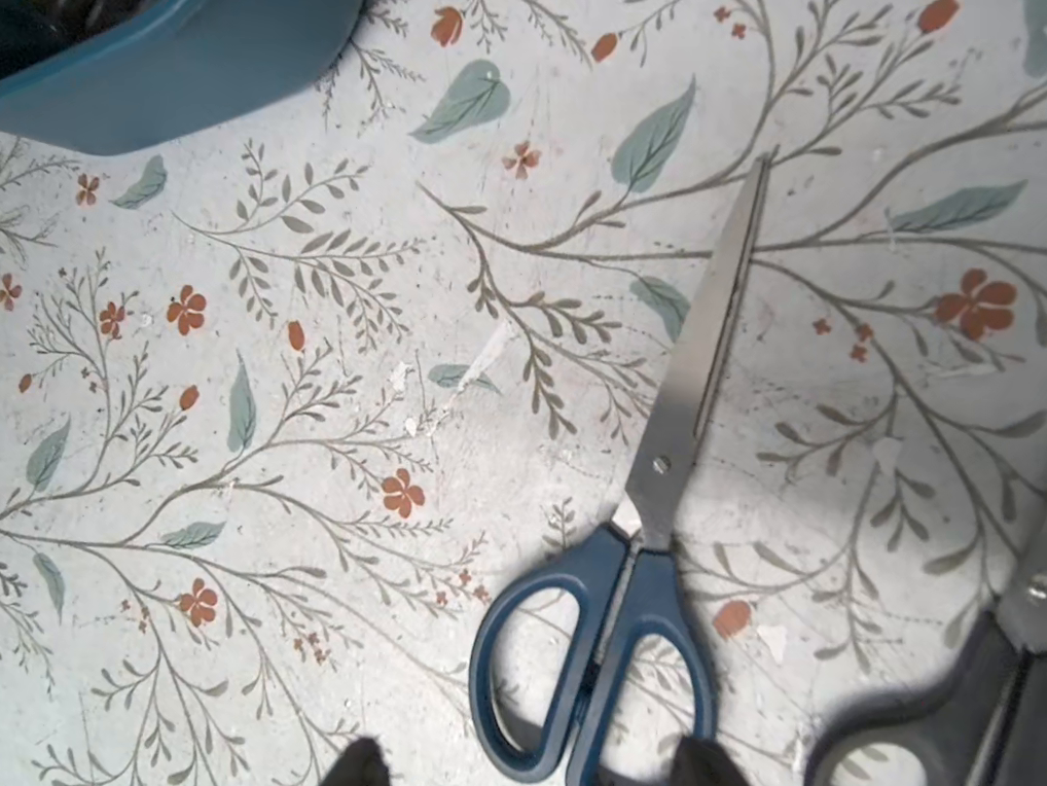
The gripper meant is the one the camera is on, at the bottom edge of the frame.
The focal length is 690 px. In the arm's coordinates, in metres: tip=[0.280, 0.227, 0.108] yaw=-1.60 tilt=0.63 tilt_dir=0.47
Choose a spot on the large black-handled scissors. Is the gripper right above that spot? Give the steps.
Large black-handled scissors: at (1012, 669)
Spot straight below the gripper: (658, 621)
Gap right in the image ≈ 0.080 m
Gap up in the image ≈ -0.004 m
Image right, in the arm's axes = (cos(yaw), sin(yaw)) = (cos(-1.60), sin(-1.60)) = (-0.029, -1.000)
Image up, in the arm's axes = (-sin(yaw), cos(yaw)) = (1.000, -0.029)
Move = gap right × image right + gap up × image up = 0.080 × (-0.029, -1.000) + (-0.004) × (1.000, -0.029) = (-0.006, -0.080) m
Target = tip + move = (0.280, 0.227) + (-0.006, -0.080) = (0.274, 0.147) m
Distance to move = √((-0.006)² + (-0.080)²) = 0.080 m
Lined up (within 0.02 m)? 0.080 ≥ 0.02, so no
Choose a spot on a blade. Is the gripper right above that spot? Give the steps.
Blade: at (676, 421)
Spot straight below the gripper: (658, 621)
Gap right in the image ≈ 0.005 m
Gap up in the image ≈ 0.048 m
Image right, in the arm's axes = (cos(yaw), sin(yaw)) = (cos(-1.60), sin(-1.60)) = (-0.029, -1.000)
Image up, in the arm's axes = (-sin(yaw), cos(yaw)) = (1.000, -0.029)
Move = gap right × image right + gap up × image up = 0.005 × (-0.029, -1.000) + 0.048 × (1.000, -0.029) = (0.048, -0.006) m
Target = tip + move = (0.280, 0.227) + (0.048, -0.006) = (0.328, 0.221) m
Distance to move = √(0.048² + (-0.006)²) = 0.048 m
Lined up (within 0.02 m)? 0.048 ≥ 0.02, so no
